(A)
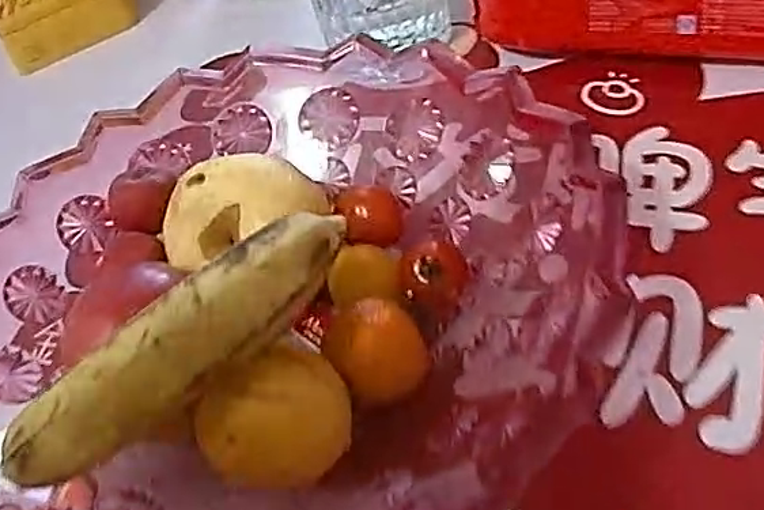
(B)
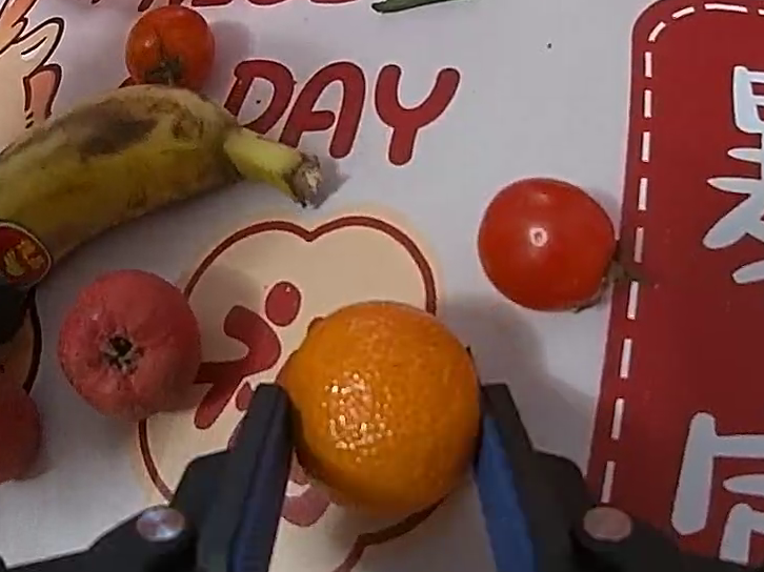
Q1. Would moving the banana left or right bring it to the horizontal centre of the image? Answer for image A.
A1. right

